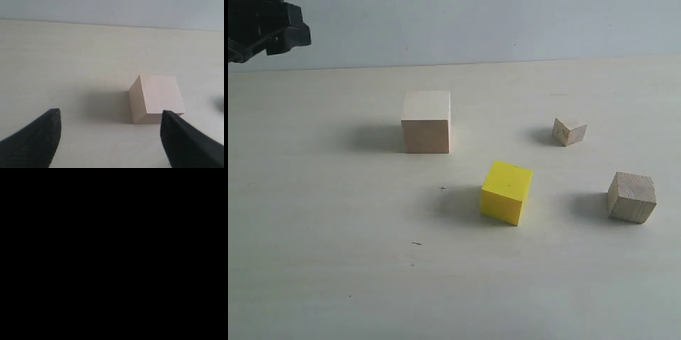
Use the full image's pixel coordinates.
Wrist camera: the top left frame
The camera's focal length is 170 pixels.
**Tell me the distance from the viewpoint to the large pale wooden cube @ (156, 99). Report lengths in cm.**
32.3

**Tell me the distance from the viewpoint to the spot at (71, 64). Report lengths in cm.**
41.0

**Tell me the distance from the viewpoint to the spot at (166, 34). Report lengths in cm.**
54.0

**Tell me the distance from the viewpoint to the spot at (61, 35). Report lengths in cm.**
44.8

**Tell me the distance from the viewpoint to the spot at (163, 132). Report lengths in cm.**
11.5

**Tell me the distance from the viewpoint to the spot at (213, 37). Report lengths in cm.**
58.4

**distance from camera to the spot at (113, 83), in cm?**
41.0

